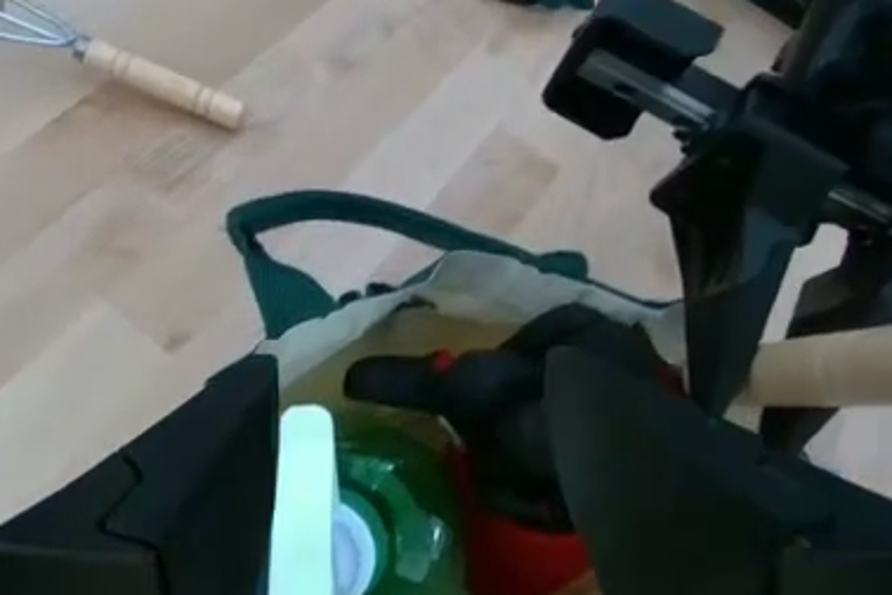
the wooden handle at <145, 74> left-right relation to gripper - Left
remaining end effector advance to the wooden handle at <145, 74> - 335 mm
